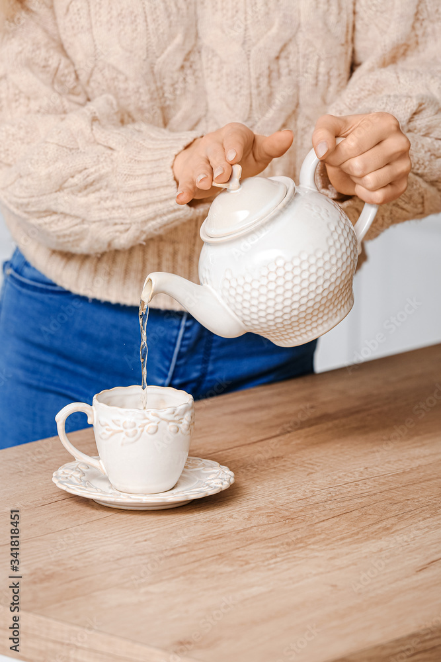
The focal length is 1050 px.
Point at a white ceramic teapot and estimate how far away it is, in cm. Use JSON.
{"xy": [271, 261], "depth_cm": 90.4}
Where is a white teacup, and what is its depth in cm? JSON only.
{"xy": [137, 436], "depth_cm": 90.9}
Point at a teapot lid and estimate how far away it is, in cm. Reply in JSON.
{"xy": [242, 206], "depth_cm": 91.6}
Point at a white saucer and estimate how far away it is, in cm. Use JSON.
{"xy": [178, 496], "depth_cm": 90.3}
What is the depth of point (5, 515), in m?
0.903
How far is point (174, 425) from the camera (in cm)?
91.9
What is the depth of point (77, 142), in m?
1.101
